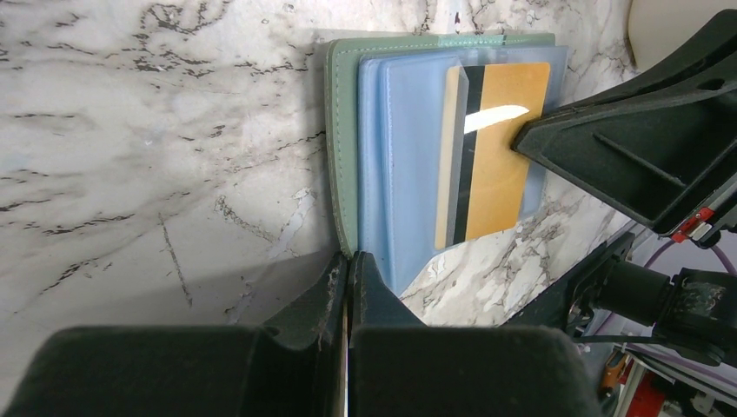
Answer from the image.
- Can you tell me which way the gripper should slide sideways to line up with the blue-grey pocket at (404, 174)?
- Right.
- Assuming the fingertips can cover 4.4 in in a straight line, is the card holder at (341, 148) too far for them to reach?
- No.
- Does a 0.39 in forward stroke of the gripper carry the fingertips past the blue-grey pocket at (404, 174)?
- No.
